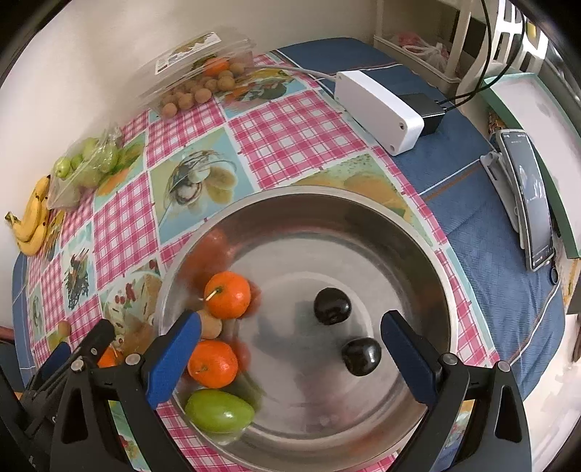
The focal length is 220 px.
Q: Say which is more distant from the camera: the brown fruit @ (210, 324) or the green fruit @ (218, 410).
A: the brown fruit
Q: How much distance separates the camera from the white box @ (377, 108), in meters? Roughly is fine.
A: 0.18 m
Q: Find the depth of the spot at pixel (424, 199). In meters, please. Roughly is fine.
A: 0.19 m
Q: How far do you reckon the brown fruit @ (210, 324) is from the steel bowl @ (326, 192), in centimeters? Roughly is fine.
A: 14 cm
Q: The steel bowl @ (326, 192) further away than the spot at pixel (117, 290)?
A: no
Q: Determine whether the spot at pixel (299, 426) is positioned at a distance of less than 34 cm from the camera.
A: yes
